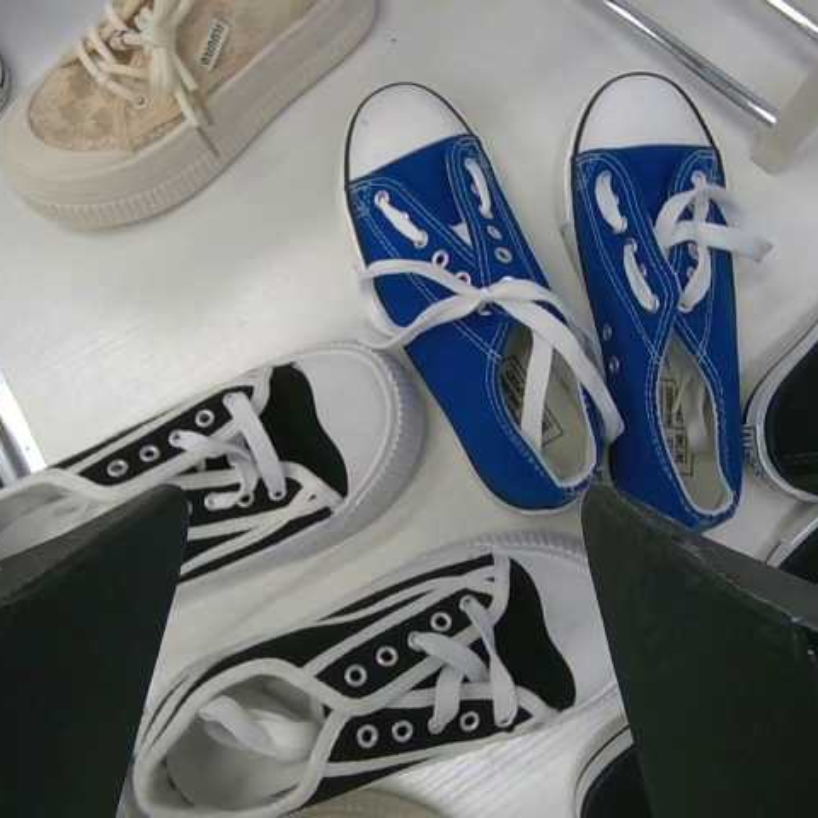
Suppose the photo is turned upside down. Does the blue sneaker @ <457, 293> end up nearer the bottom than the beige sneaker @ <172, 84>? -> no
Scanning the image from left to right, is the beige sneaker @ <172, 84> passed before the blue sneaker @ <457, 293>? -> yes
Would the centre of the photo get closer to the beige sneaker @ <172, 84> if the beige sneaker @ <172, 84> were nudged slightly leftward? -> no
